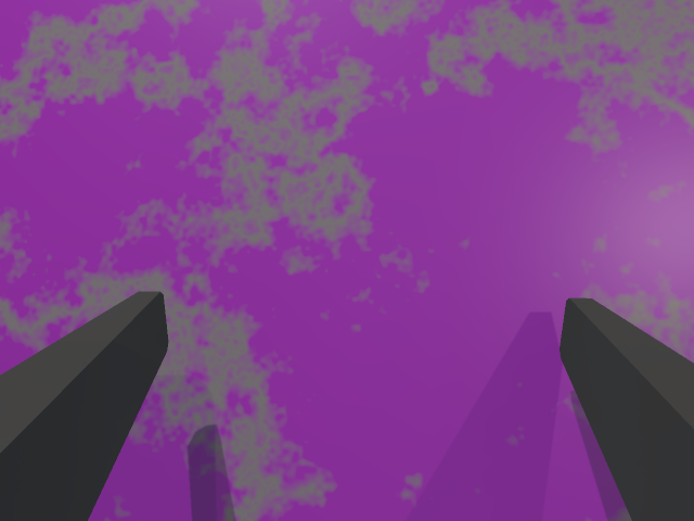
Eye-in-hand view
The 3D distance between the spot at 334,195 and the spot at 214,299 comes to 3.5 cm.
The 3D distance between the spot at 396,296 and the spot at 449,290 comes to 1.1 cm.
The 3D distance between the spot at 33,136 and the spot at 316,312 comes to 8.0 cm.
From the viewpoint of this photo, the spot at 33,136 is 15.4 cm away.
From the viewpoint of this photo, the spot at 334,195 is 14.4 cm away.
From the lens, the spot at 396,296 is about 14.0 cm away.
